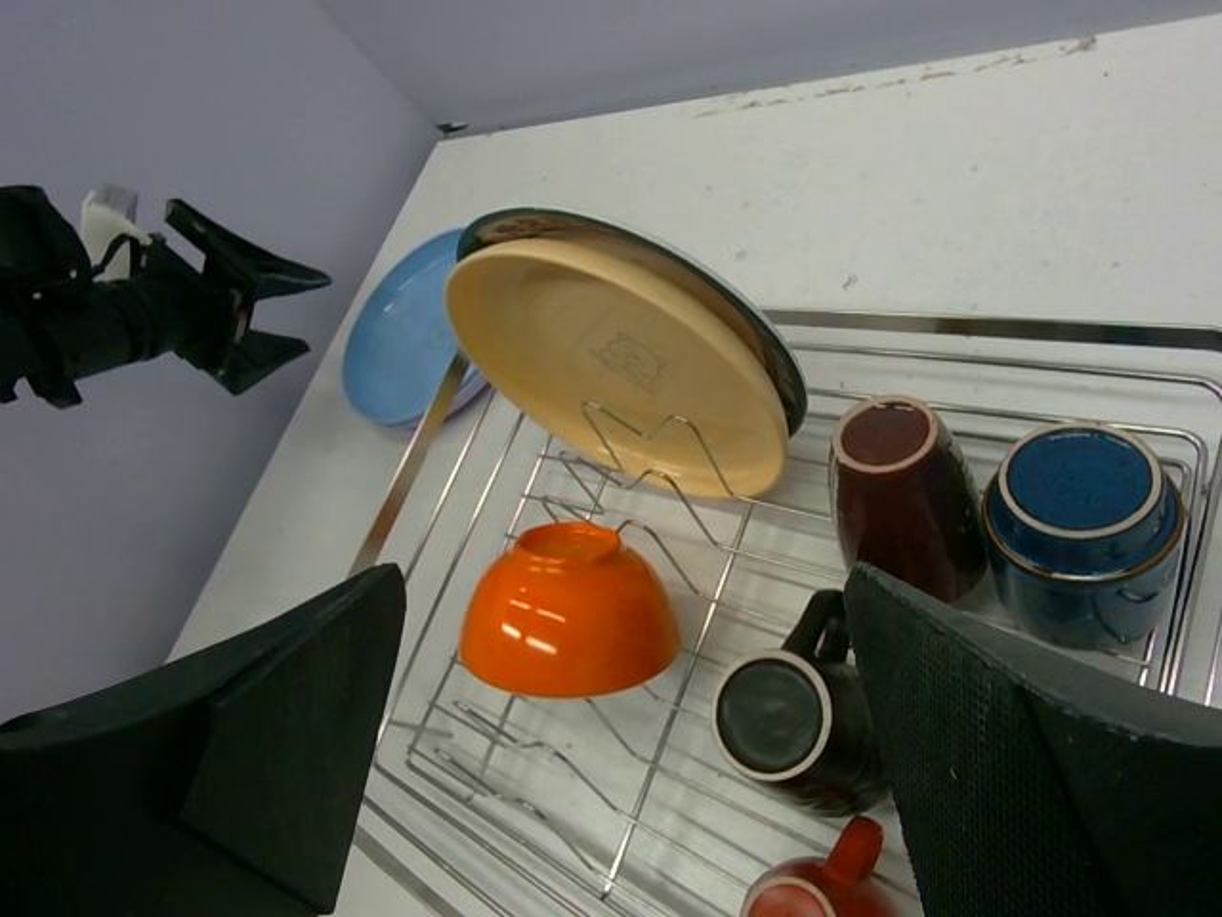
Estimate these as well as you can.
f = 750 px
Prompt: hey, quick one: if someone slid the dish rack at (455, 723) over to the dark-rimmed plate at (573, 224), would it be getting closer to the camera or farther from it?
[A] farther
[B] closer
Response: [B] closer

Prompt: To reach the upturned orange bowl at (568, 614) in this image, which way should the upright yellow plate at (621, 354) go vertically?
[A] up
[B] down
Response: [B] down

Prompt: To move the dish rack at (455, 723) onto the spot where the upturned orange bowl at (568, 614) is, which way and how far in camera left/right, up/down and forward/back?
[A] left: 3.4 inches; down: 4.0 inches; back: 5.8 inches
[B] right: 3.4 inches; down: 4.0 inches; back: 5.8 inches
[C] left: 3.4 inches; up: 4.0 inches; back: 5.8 inches
[D] right: 3.4 inches; up: 4.0 inches; back: 5.8 inches
Response: [D] right: 3.4 inches; up: 4.0 inches; back: 5.8 inches

Prompt: Please state whether the dark-rimmed plate at (573, 224) is down or up from the dish rack at (455, 723) in the image frame.
[A] down
[B] up
Response: [B] up

Prompt: Is the upturned orange bowl at (568, 614) too wide to fit between gripper fingers opened all the way to 1.8 inches?
[A] No
[B] Yes
Response: [B] Yes

